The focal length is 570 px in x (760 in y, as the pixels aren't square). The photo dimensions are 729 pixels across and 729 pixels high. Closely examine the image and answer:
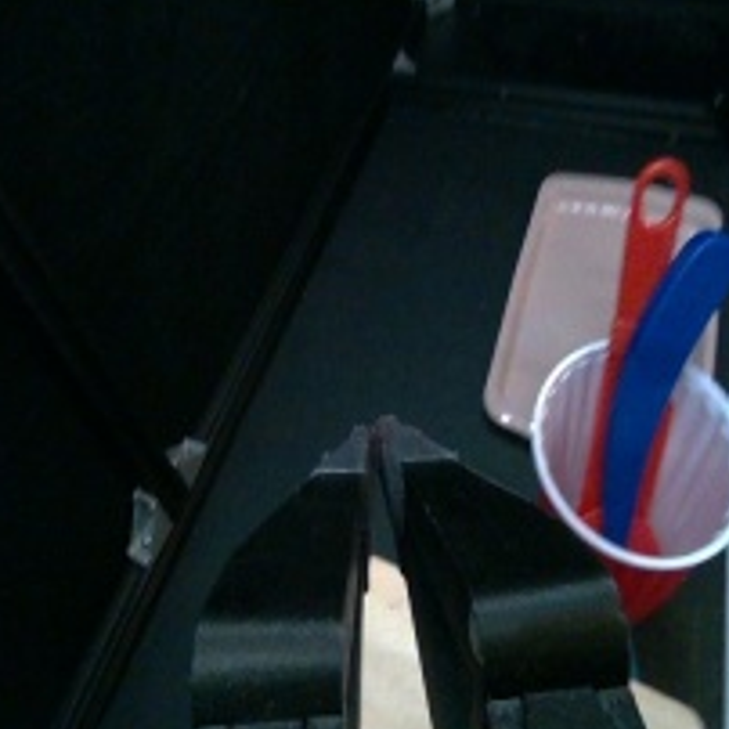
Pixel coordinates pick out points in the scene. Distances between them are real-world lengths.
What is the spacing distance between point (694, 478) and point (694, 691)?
3.75 inches

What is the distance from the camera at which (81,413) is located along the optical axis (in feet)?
1.183

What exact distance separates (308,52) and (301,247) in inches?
5.41

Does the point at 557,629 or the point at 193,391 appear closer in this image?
the point at 557,629

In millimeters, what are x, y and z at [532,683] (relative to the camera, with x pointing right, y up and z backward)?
(21, -30, -71)

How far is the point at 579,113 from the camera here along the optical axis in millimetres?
617

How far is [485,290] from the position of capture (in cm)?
51.2

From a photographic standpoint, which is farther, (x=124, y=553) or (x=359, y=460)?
(x=124, y=553)

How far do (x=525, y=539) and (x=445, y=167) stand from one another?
567mm

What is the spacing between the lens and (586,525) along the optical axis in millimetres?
311

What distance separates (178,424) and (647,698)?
0.351m

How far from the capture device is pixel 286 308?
54.3 cm

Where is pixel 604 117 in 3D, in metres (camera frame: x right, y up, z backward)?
(0.260, 0.201, -0.605)

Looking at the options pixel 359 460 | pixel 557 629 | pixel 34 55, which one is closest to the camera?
pixel 557 629

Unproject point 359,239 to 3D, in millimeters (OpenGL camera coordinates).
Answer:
(-6, 96, -581)

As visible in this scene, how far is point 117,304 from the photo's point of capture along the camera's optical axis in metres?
0.373

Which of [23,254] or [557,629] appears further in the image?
[23,254]

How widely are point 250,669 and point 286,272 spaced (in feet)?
1.615

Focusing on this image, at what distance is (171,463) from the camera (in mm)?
437

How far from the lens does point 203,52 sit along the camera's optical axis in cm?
40.3

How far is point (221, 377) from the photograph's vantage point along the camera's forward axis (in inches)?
19.49

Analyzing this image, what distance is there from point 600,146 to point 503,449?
0.308 meters

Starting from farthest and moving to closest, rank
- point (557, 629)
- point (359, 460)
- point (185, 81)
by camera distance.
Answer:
point (185, 81) → point (359, 460) → point (557, 629)
